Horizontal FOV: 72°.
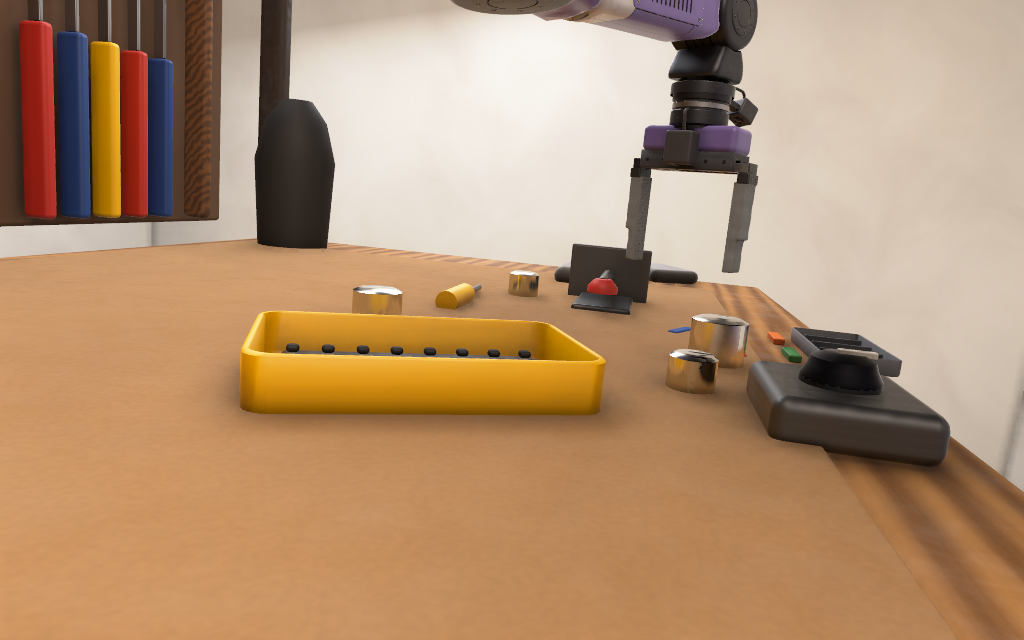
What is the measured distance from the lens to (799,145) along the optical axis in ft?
8.857

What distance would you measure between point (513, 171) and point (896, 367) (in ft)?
7.641

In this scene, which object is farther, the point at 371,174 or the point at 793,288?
the point at 371,174

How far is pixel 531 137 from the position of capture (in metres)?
2.888

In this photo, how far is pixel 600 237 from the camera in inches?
114.01

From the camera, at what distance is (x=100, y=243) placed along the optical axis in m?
2.989

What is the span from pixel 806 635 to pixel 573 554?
0.090 metres

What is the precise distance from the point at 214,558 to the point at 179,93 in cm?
190.5

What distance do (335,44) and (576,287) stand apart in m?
2.350

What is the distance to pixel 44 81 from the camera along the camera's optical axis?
4.538ft

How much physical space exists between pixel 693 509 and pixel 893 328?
2.758 m

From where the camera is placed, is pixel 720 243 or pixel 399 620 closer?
pixel 399 620

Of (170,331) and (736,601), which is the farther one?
(170,331)

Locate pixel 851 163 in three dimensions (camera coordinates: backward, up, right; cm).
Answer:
(-267.4, 58.9, 127.7)

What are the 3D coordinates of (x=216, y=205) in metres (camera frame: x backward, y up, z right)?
(-2.087, 0.336, -0.867)

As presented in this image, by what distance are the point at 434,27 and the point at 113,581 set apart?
2949mm

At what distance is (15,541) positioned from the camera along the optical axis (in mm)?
265

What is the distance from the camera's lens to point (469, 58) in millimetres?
2887

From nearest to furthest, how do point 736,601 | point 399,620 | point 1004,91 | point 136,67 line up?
point 399,620
point 736,601
point 136,67
point 1004,91

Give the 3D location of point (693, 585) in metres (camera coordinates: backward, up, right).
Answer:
(-0.276, -0.103, 0.071)

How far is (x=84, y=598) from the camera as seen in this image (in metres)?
0.235

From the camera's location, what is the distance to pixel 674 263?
2855 mm

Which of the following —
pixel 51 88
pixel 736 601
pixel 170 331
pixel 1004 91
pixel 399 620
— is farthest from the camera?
pixel 1004 91
